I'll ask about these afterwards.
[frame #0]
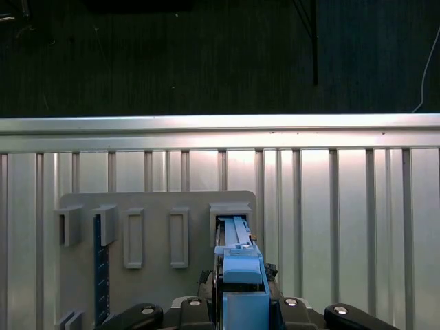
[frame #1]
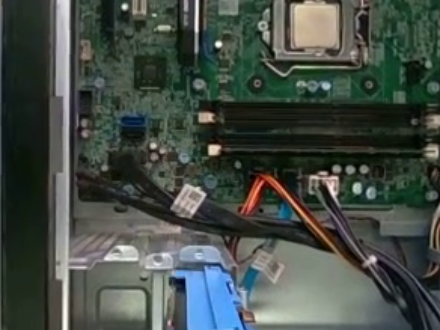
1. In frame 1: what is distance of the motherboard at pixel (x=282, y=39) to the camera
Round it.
40 centimeters from the camera.
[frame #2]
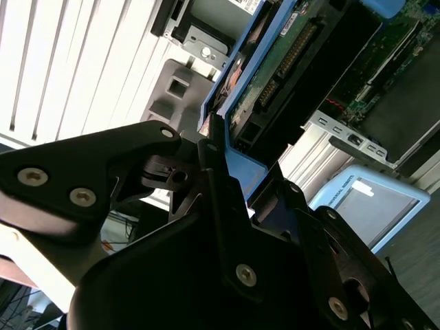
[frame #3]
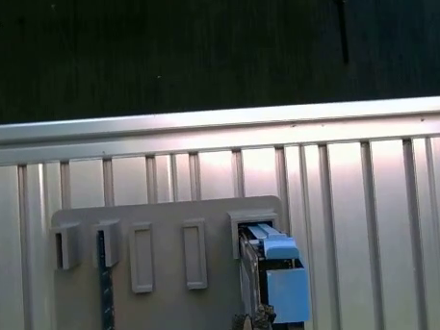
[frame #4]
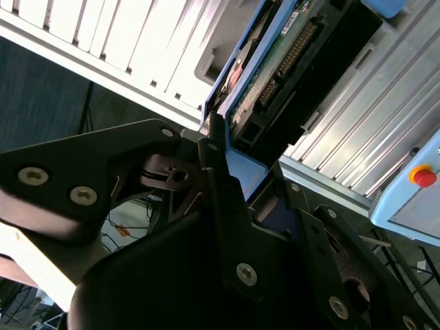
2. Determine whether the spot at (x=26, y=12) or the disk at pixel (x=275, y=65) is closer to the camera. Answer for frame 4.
The disk at pixel (x=275, y=65), it seems.
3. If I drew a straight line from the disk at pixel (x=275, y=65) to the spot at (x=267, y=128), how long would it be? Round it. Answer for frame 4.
Roughly 3 centimeters in a straight line.
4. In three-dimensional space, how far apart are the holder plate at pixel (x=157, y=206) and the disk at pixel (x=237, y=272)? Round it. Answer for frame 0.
~18 centimeters
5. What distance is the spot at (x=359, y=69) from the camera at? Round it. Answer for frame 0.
It's roughly 113 centimeters from the lens.
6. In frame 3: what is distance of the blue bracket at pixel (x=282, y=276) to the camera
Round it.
Maybe 19 centimeters.
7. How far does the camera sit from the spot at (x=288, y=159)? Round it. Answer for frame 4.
Depth: 48 centimeters.
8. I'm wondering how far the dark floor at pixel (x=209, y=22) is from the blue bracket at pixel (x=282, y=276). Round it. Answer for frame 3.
About 113 centimeters apart.
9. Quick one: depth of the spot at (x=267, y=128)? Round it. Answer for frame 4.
13 centimeters.
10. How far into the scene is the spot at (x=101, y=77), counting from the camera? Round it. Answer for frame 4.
I'd estimate 41 centimeters.
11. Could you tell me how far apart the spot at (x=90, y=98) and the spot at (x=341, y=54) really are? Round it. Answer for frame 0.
Around 107 centimeters, point to point.
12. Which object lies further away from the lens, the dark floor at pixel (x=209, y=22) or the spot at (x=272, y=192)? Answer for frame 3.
The dark floor at pixel (x=209, y=22), by depth.
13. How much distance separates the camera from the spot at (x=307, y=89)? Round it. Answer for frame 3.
Estimated at 118 centimeters.
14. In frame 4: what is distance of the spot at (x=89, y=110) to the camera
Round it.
I'd estimate 119 centimeters.
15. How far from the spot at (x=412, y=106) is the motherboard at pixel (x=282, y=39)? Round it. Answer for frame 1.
Somewhere around 10 centimeters.
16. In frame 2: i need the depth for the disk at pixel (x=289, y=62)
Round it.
Around 12 centimeters.
